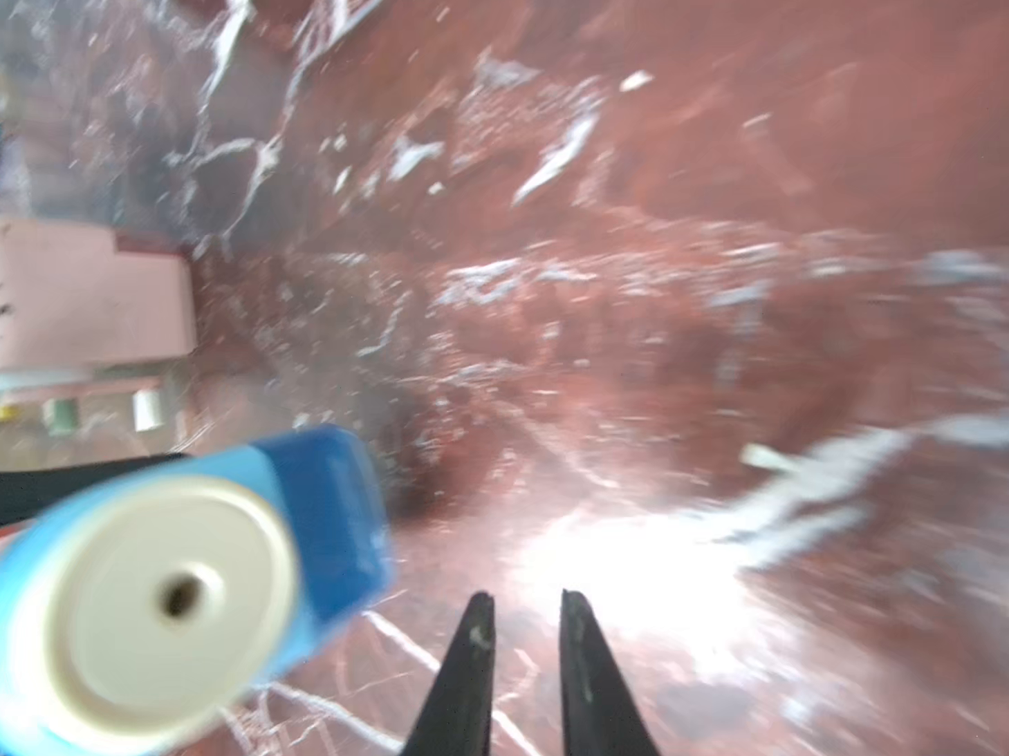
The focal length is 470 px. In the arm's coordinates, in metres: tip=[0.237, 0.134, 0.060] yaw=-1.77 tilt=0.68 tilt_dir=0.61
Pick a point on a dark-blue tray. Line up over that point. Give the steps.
Dark-blue tray: at (331, 508)
Spot straight below the gripper: (615, 530)
Offset right in the picture ≈ -0.075 m
Offset up in the picture ≈ 0.004 m
Picture right, in the arm's axes = (cos(yaw), sin(yaw)) = (cos(-1.77), sin(-1.77)) = (-0.198, -0.980)
Picture up, in the arm's axes = (-sin(yaw), cos(yaw)) = (0.980, -0.198)
Move = offset right × picture right + offset up × picture up = -0.075 × (-0.198, -0.980) + 0.004 × (0.980, -0.198) = (0.019, 0.073) m
Goal = tip + move = (0.237, 0.134) + (0.019, 0.073) = (0.256, 0.207) m
Distance to move = √(0.019² + 0.073²) = 0.075 m
Lined up already (within 0.02 m)? 0.075 ≥ 0.02, so no
